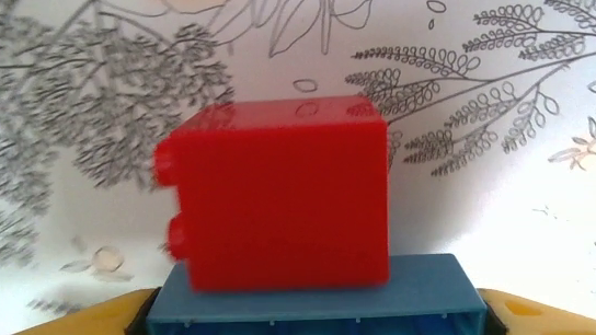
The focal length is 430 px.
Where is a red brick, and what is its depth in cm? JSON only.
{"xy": [276, 194], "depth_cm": 7.7}
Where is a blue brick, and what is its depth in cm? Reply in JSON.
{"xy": [314, 332], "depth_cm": 8.1}
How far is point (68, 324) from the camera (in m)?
0.075
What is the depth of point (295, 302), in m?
0.080
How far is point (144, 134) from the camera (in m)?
0.106
